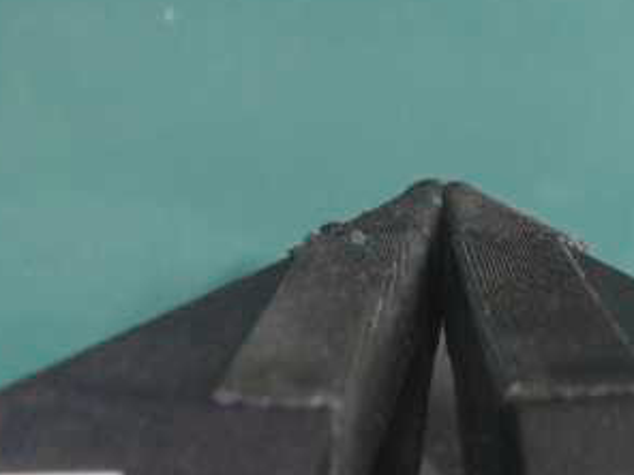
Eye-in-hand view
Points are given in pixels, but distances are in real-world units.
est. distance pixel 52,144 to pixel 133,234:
4.0 cm.
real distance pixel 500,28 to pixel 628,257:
9.1 cm.
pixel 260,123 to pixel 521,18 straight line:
9.3 cm.
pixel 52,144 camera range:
45.6 cm.
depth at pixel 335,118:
45.1 cm.
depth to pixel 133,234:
46.3 cm.
